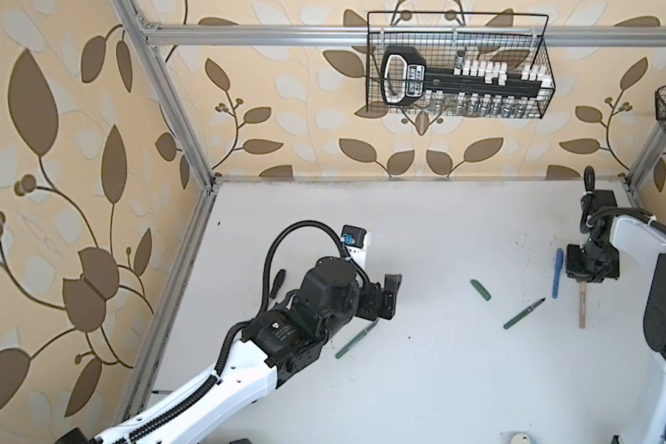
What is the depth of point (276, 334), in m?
0.55
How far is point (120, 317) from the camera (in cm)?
88.9
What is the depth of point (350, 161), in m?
1.22
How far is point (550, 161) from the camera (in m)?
1.22
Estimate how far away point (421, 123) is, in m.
1.12
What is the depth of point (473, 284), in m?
1.01
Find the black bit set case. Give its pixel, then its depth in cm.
(467, 87), 84.6 cm
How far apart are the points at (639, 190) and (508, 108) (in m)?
0.60
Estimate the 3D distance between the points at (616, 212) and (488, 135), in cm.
46.2
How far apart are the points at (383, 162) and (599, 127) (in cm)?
56.1
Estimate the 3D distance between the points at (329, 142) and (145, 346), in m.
0.64
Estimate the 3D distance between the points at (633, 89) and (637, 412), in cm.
74.0
